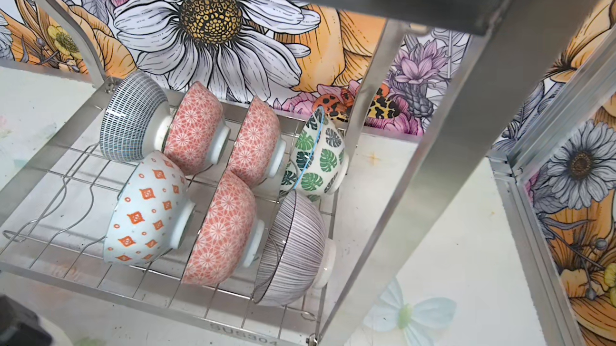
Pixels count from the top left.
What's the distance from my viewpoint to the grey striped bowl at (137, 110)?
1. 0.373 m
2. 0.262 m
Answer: 1
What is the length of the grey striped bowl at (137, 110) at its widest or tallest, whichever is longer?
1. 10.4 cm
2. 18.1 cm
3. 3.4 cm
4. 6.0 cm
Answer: 1
